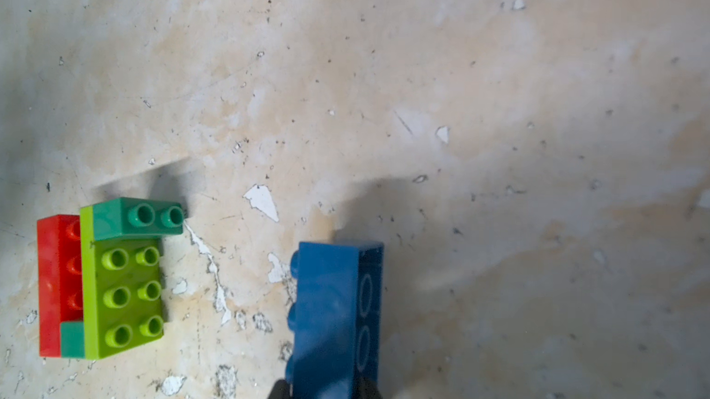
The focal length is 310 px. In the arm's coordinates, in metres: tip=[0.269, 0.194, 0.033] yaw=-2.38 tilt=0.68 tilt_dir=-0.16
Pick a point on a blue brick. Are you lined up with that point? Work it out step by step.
Blue brick: at (330, 314)
Spot straight below the gripper: (317, 396)
Gap right in the picture ≈ 0.007 m
Gap up in the picture ≈ 0.026 m
Picture right, in the arm's axes = (cos(yaw), sin(yaw)) = (cos(-2.38), sin(-2.38)) = (-0.724, -0.690)
Picture up, in the arm's axes = (-sin(yaw), cos(yaw)) = (0.690, -0.724)
Move = gap right × picture right + gap up × picture up = 0.007 × (-0.724, -0.690) + 0.026 × (0.690, -0.724) = (0.013, -0.024) m
Goal = tip + move = (0.269, 0.194) + (0.013, -0.024) = (0.282, 0.170) m
Length of the move = √(0.013² + (-0.024)²) = 0.027 m
Lined up (within 0.02 m)? 0.027 ≥ 0.02, so no
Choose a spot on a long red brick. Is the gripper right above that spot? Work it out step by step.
Long red brick: at (52, 284)
Spot straight below the gripper: (317, 396)
Gap right in the picture ≈ -0.134 m
Gap up in the picture ≈ 0.024 m
Picture right, in the arm's axes = (cos(yaw), sin(yaw)) = (cos(-2.38), sin(-2.38)) = (-0.724, -0.690)
Picture up, in the arm's axes = (-sin(yaw), cos(yaw)) = (0.690, -0.724)
Move = gap right × picture right + gap up × picture up = -0.134 × (-0.724, -0.690) + 0.024 × (0.690, -0.724) = (0.114, 0.075) m
Goal = tip + move = (0.269, 0.194) + (0.114, 0.075) = (0.383, 0.269) m
Length of the move = √(0.114² + 0.075²) = 0.136 m
Lined up (within 0.02 m)? 0.136 ≥ 0.02, so no
